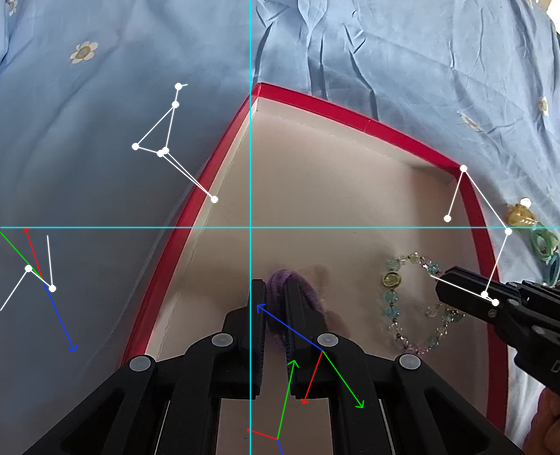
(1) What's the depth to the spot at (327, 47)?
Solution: ~12.1in
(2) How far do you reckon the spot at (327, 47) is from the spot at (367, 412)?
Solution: ~15.4in
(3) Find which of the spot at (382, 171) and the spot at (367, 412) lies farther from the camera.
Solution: the spot at (382, 171)
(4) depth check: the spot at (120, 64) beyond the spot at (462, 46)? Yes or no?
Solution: no
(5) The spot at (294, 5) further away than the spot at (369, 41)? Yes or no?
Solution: no
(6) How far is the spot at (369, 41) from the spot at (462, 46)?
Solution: ~8.2in
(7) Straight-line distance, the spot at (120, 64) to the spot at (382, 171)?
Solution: ~12.5in
